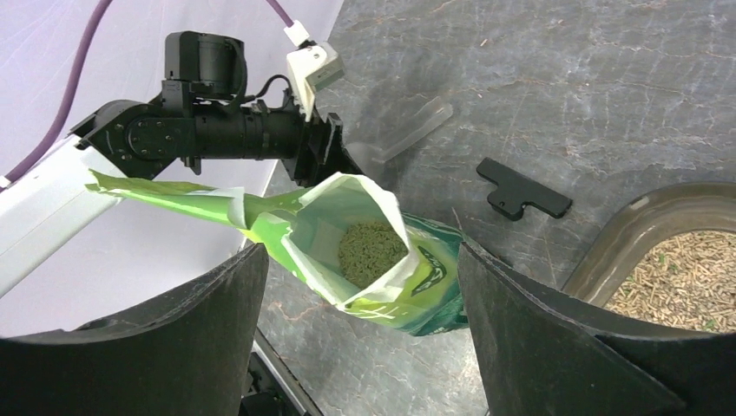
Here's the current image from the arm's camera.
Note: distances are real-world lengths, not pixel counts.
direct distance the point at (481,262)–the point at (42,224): 32.9 cm
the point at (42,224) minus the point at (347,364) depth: -21.3 cm
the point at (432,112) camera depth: 46.8 cm
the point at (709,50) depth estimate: 30.4 cm
